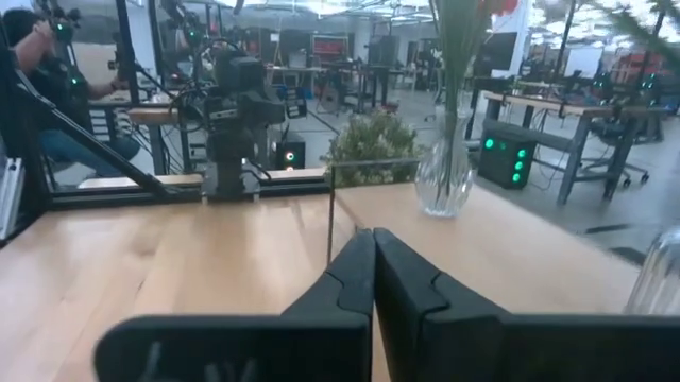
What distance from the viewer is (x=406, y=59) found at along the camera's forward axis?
4.392 metres

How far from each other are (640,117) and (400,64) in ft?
8.270

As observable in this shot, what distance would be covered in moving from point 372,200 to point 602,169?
362.2 centimetres

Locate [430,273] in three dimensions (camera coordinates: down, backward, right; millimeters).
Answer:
(18, -74, 20)

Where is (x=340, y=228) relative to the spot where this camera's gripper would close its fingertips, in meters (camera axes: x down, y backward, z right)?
(0.055, -0.542, -0.008)

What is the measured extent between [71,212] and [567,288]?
2.598 feet

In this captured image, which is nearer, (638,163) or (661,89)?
(661,89)

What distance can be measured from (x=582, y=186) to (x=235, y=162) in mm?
3674

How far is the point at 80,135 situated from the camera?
0.642 metres

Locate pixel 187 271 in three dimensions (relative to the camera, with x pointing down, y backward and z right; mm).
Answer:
(120, -507, -224)

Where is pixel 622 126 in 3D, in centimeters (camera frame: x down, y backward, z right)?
(-55.3, -301.4, 249.4)

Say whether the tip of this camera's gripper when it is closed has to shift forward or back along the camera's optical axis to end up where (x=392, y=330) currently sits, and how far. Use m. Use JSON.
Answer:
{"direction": "back", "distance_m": 0.028}

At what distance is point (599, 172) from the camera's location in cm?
312.5

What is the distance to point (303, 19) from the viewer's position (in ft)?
13.508

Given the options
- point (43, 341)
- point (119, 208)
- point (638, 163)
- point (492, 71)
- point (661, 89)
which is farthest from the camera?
point (492, 71)

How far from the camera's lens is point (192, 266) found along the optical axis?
0.516 meters

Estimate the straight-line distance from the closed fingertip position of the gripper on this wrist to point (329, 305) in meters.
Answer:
0.050

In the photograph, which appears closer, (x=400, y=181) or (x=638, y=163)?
(x=400, y=181)

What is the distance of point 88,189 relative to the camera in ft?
2.356

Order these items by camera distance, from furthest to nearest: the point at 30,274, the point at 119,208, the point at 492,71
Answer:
the point at 492,71 → the point at 119,208 → the point at 30,274

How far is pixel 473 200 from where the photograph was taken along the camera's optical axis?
16.70 inches

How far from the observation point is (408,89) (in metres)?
4.470

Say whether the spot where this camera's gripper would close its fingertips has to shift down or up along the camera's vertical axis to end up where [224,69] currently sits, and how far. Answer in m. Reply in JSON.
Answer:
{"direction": "up", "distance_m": 0.226}

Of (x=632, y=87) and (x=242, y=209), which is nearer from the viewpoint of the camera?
(x=242, y=209)

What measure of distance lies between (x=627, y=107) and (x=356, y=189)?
356.0 cm

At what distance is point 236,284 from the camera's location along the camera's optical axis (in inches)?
19.03

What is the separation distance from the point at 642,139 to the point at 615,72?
698 mm
